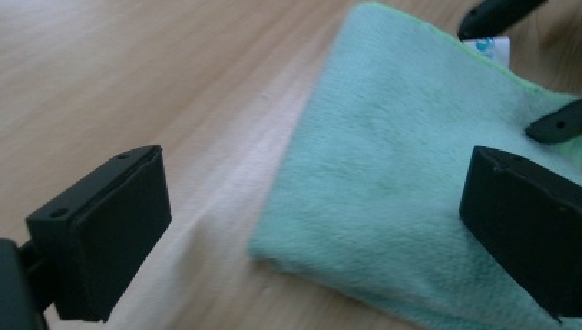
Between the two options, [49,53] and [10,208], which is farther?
[49,53]

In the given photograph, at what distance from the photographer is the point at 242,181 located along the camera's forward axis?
0.131 meters

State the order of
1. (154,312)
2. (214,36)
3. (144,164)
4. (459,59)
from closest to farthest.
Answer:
(144,164), (154,312), (459,59), (214,36)

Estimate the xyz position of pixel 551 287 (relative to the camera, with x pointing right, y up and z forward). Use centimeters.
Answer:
(5.2, -2.4, 6.1)

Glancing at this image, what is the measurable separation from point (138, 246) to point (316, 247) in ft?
0.162

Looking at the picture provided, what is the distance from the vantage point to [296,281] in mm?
118

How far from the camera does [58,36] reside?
15.2 centimetres

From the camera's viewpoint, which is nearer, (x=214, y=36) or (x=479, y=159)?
(x=479, y=159)

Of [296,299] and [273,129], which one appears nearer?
[296,299]

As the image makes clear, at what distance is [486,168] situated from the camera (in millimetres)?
77

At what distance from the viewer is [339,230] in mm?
96

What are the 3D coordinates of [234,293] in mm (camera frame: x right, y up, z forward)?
(-21, -47, 114)

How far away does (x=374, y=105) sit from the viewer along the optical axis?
0.119 m

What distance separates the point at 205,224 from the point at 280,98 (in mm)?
67

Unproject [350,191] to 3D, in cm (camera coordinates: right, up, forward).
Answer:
(2.0, -0.9, 10.5)

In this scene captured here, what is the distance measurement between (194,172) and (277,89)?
56 millimetres

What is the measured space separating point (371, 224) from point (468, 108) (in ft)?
0.244

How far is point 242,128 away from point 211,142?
0.015 meters

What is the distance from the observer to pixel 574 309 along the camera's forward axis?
0.057 meters

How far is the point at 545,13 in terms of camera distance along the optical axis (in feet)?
0.608

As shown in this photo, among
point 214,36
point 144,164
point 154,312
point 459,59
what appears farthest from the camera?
point 214,36

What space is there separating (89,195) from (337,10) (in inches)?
6.33

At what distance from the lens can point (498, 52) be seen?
0.464 ft
